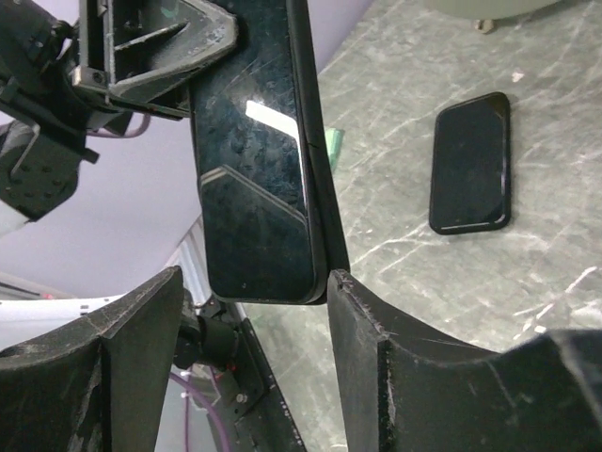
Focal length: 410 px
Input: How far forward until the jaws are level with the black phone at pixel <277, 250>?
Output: ~0.018m
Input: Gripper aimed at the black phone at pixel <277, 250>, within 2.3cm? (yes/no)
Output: yes
